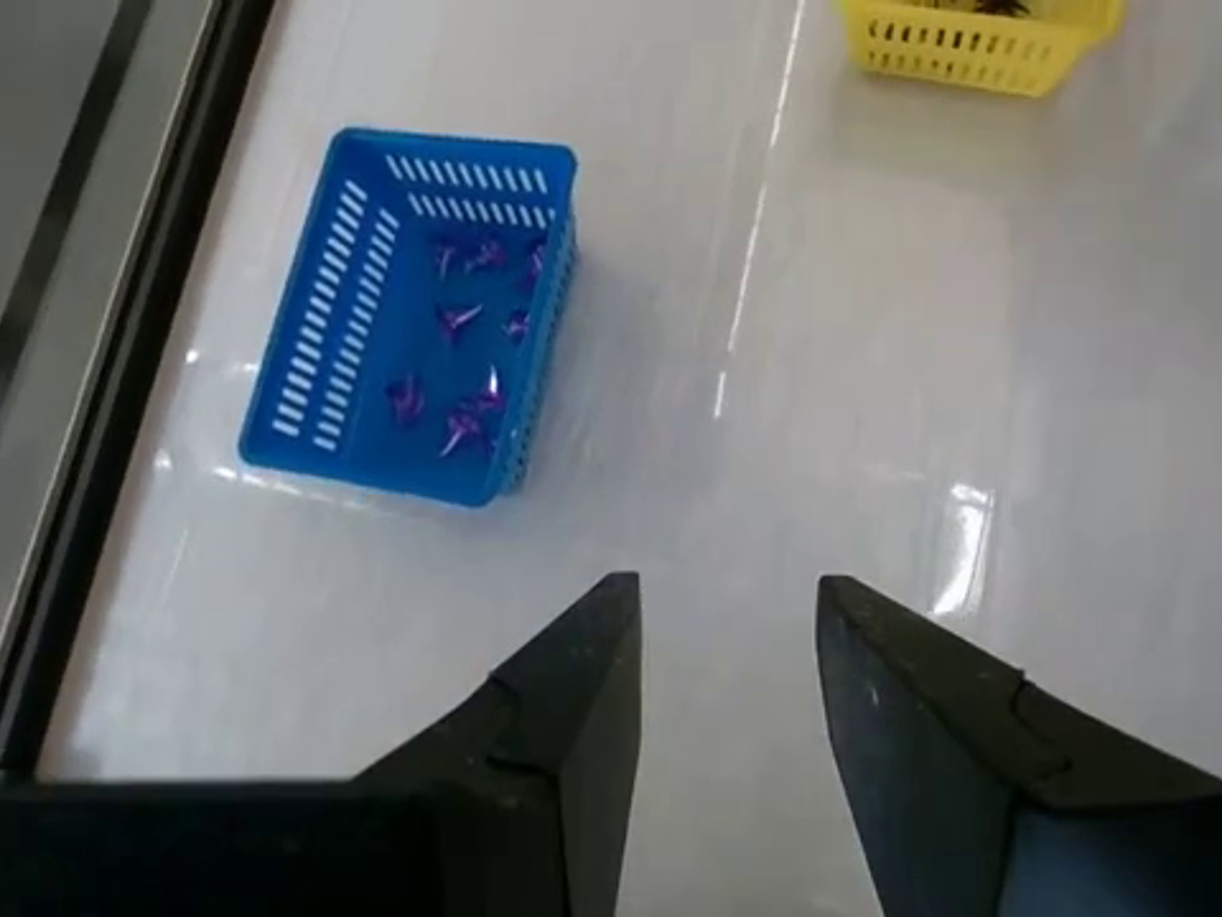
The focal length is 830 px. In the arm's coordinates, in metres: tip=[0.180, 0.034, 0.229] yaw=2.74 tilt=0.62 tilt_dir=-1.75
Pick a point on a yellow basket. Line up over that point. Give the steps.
Yellow basket: at (973, 42)
Where the gripper would land: (775, 661)
Error right in the image: about 0.093 m
Error up in the image: about 0.247 m
Image right, in the arm's axes = (cos(yaw), sin(yaw)) = (cos(2.74), sin(2.74)) = (-0.920, 0.391)
Image up, in the arm's axes = (-sin(yaw), cos(yaw)) = (-0.391, -0.920)
Move = error right * image right + error up * image up = 0.093 * (-0.920, 0.391) + 0.247 * (-0.391, -0.920) = (-0.182, -0.191) m
New position = tip + move = (0.180, 0.034) + (-0.182, -0.191) = (-0.002, -0.157) m
Length of the move = sqrt((-0.182)^2 + (-0.191)^2) = 0.264 m
Already lined up (within 0.02 m)? 0.264 >= 0.02, so no
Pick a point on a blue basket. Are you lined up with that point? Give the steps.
Blue basket: at (344, 304)
Where the gripper would land: (775, 661)
Error right in the image: about -0.187 m
Error up in the image: about 0.159 m
Image right, in the arm's axes = (cos(yaw), sin(yaw)) = (cos(2.74), sin(2.74)) = (-0.920, 0.391)
Image up, in the arm's axes = (-sin(yaw), cos(yaw)) = (-0.391, -0.920)
Move = error right * image right + error up * image up = -0.187 * (-0.920, 0.391) + 0.159 * (-0.391, -0.920) = (0.110, -0.219) m
New position = tip + move = (0.180, 0.034) + (0.110, -0.219) = (0.290, -0.185) m
Length of the move = sqrt(0.110^2 + (-0.219)^2) = 0.245 m
Lined up (within 0.02 m)? 0.245 >= 0.02, so no
